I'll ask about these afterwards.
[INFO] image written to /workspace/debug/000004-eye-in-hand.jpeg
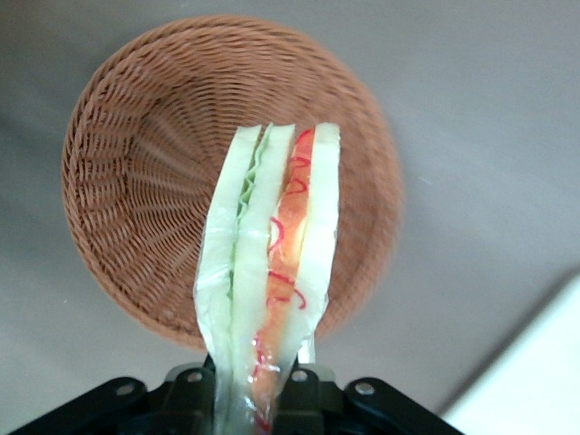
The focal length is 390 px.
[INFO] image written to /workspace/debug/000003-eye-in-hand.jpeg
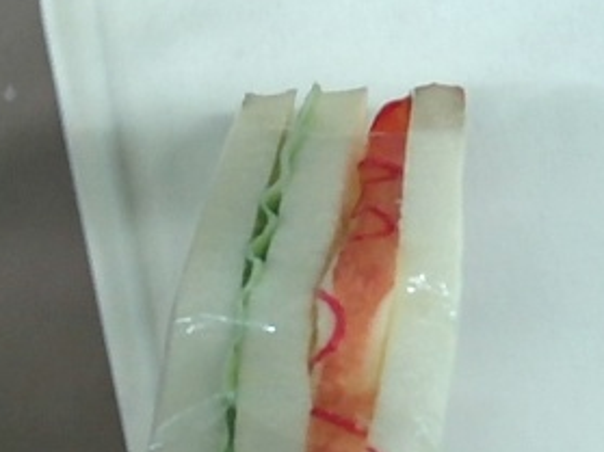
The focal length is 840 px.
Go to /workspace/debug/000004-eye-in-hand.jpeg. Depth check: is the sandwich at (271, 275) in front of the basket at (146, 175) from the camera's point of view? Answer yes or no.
yes
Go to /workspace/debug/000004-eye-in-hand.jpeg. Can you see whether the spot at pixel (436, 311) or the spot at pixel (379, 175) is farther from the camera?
the spot at pixel (436, 311)
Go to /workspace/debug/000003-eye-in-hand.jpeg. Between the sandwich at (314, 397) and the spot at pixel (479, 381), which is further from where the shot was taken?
the spot at pixel (479, 381)
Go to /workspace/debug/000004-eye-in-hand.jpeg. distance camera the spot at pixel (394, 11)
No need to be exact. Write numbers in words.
three hundred twenty-three millimetres
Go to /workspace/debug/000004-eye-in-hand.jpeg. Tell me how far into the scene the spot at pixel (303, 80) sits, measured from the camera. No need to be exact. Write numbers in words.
three hundred fourteen millimetres
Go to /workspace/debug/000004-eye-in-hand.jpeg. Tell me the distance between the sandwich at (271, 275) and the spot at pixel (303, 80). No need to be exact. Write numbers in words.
two hundred twenty-seven millimetres
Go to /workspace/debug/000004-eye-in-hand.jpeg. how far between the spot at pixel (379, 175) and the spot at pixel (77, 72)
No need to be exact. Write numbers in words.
two hundred ninety-nine millimetres
